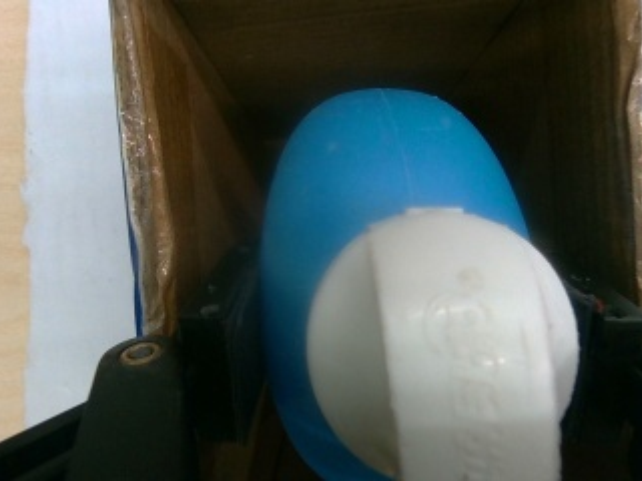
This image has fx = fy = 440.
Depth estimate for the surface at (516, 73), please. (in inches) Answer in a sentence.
The surface at (516, 73) is at a depth of 4.7 in.
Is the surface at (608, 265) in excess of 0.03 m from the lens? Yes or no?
Yes
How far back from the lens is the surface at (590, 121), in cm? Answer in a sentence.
The surface at (590, 121) sits 9.0 cm from the camera.
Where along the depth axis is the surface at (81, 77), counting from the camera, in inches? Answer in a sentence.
The distance between the lens and the surface at (81, 77) is 10.4 in.
